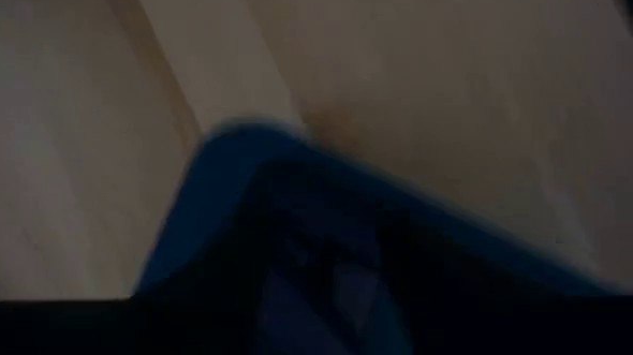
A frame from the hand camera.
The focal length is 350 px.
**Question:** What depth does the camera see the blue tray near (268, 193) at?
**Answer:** about 168 millimeters

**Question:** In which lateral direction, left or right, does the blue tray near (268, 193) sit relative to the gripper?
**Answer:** left

